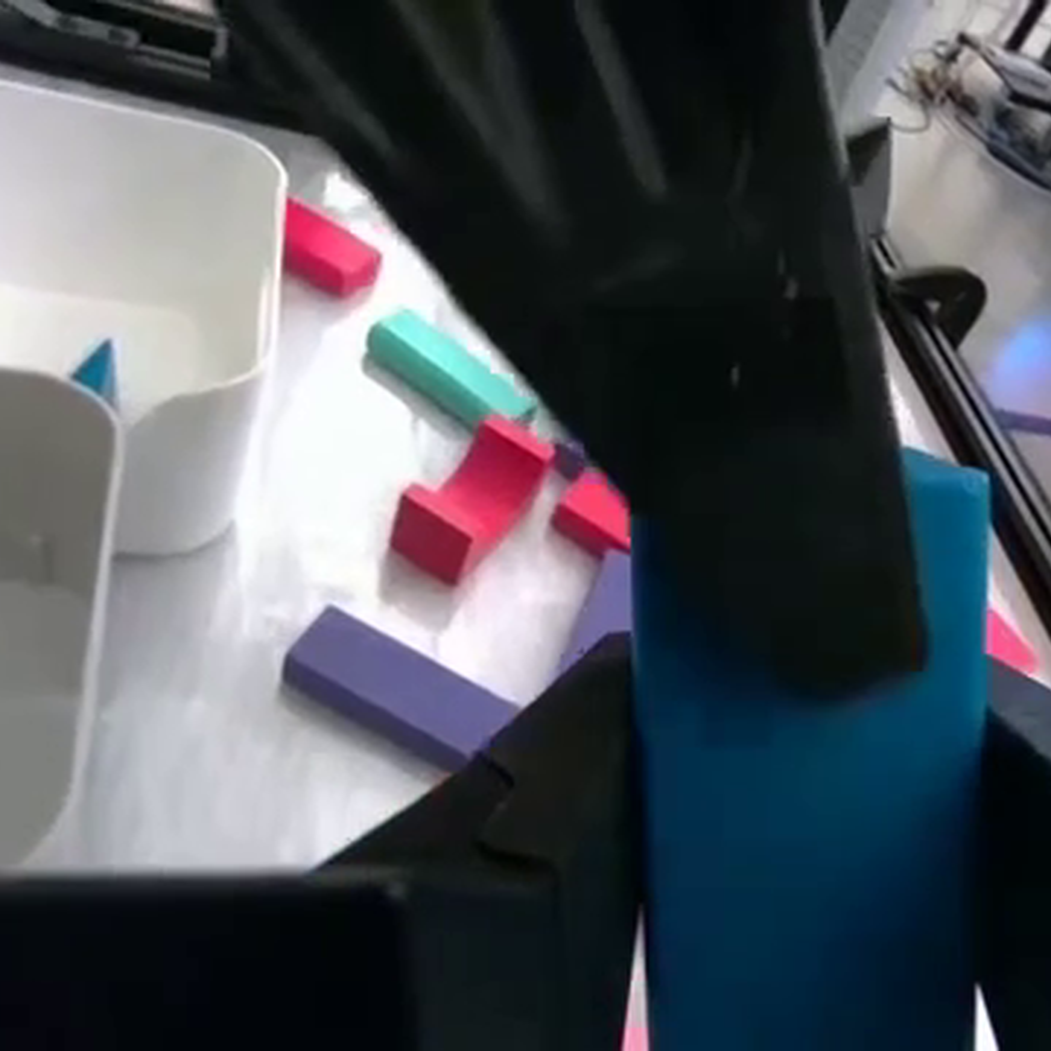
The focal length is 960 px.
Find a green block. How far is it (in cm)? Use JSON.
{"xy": [416, 351], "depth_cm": 40.1}
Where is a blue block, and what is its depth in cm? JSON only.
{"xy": [810, 792], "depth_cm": 8.1}
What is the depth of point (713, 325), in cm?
6.9
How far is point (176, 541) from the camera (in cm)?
30.6
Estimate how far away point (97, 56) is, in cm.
46.0
